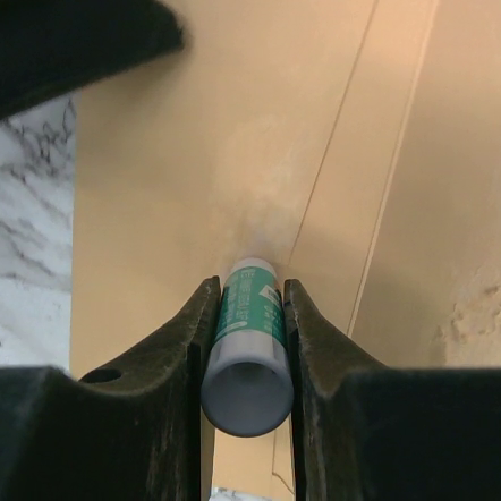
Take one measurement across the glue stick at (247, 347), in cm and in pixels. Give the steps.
True span ~ 1.7 cm
Edges: (210, 352), (285, 343)
Span in the image = sqrt((285 - 210)**2 + (352 - 343)**2) = 76 px
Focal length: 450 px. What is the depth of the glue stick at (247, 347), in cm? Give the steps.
Distance = focal length * true span / span in the image = 450 * 1.7 / 76 = 10.1 cm
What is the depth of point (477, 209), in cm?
15.1
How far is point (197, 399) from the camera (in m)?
0.09
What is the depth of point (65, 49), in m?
0.11
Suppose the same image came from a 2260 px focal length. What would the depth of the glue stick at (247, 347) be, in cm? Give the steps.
Distance = focal length * true span / span in the image = 2260 * 1.7 / 76 = 50.6 cm
